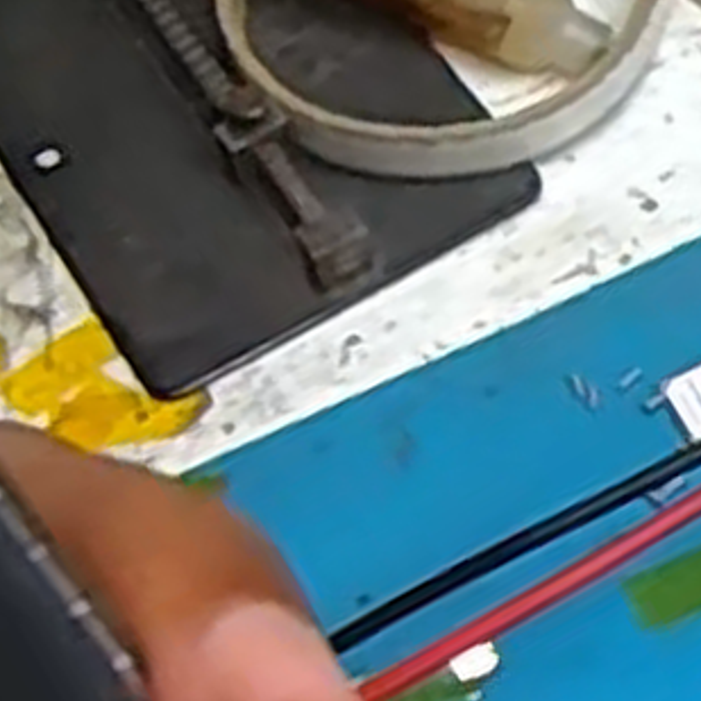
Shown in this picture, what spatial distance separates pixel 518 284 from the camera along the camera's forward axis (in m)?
0.31

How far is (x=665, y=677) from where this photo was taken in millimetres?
266

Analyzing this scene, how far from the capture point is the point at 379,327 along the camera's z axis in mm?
309

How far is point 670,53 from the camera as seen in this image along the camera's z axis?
0.34 m

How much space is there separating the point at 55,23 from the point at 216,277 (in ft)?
0.23

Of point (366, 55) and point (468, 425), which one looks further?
point (366, 55)

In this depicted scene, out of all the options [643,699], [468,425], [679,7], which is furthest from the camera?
[679,7]

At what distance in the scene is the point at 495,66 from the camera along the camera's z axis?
33.4 centimetres

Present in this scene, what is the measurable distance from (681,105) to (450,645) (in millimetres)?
129

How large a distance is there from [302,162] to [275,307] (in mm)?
29

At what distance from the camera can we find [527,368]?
298 millimetres

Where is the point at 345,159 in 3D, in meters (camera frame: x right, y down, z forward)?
(-0.001, -0.034, 0.322)

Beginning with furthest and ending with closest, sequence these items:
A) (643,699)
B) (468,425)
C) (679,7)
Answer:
1. (679,7)
2. (468,425)
3. (643,699)

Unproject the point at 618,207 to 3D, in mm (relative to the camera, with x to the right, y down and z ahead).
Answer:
(48, -26, 316)

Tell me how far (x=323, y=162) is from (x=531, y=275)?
0.04 metres

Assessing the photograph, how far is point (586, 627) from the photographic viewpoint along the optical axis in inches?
10.70

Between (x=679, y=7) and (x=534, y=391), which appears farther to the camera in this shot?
(x=679, y=7)

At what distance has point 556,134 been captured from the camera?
318 millimetres

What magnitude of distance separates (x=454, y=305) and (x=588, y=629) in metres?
0.07

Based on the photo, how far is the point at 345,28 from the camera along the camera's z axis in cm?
34.5

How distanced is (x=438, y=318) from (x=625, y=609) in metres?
0.07

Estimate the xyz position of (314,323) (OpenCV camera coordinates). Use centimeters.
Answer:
(-0.6, -0.5, 31.0)
